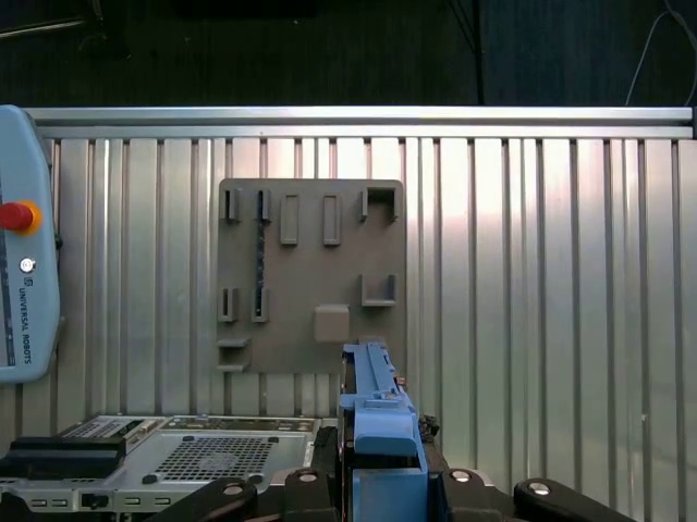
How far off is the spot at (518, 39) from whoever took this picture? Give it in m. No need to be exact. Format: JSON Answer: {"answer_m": 1.31}
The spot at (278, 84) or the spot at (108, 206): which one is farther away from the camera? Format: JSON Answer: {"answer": "spot at (278, 84)"}
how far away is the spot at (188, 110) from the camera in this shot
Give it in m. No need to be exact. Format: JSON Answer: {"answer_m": 0.49}
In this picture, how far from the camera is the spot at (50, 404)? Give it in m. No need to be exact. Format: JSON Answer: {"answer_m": 0.48}
